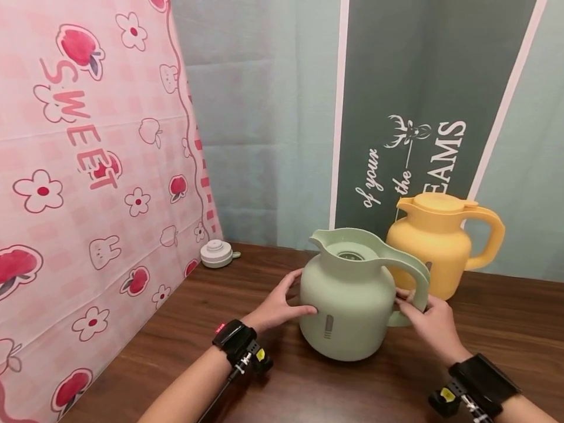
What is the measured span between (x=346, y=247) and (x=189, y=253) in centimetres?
44.0

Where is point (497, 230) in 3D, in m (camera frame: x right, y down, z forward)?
(0.408, 0.040, 0.524)

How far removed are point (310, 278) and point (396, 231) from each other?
0.258m

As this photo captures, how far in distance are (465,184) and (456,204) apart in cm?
12.9

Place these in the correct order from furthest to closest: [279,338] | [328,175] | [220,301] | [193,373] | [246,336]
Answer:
[328,175], [220,301], [279,338], [246,336], [193,373]

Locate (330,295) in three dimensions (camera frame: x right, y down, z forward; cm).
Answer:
(7.5, 14.3, 42.0)

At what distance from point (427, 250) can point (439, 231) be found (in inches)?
1.82

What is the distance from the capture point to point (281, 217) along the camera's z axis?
31.03 inches

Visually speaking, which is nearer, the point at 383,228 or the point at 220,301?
the point at 220,301

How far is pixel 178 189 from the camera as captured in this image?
0.639 metres

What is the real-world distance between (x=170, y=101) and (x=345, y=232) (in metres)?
0.478

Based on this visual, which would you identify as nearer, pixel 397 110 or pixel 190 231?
pixel 397 110

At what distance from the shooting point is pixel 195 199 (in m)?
0.719

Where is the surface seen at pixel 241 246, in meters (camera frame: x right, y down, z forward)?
(-0.125, 0.118, 0.829)

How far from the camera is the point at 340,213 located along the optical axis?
0.741 metres

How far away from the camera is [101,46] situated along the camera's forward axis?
423 millimetres

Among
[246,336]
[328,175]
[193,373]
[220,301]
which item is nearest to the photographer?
[193,373]

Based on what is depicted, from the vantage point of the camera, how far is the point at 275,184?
0.729 meters

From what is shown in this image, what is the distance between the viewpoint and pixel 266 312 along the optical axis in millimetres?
448

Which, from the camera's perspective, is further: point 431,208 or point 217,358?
point 431,208

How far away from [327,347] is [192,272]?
0.426 metres

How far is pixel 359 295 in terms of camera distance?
1.344 feet

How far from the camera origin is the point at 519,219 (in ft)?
2.029
